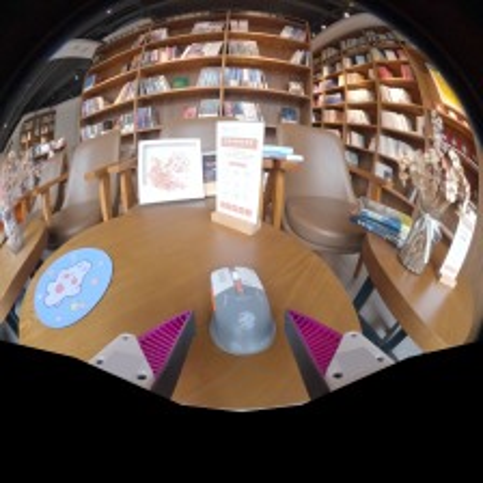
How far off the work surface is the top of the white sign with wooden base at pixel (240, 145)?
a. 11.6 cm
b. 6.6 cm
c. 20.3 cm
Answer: c.
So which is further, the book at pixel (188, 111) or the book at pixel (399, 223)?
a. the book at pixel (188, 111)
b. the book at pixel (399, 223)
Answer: a.
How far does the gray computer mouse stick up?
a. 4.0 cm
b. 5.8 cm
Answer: a.
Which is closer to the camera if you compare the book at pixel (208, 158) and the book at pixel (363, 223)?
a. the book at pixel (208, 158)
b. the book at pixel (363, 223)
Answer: b.
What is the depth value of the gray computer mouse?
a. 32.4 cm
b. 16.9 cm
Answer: b.
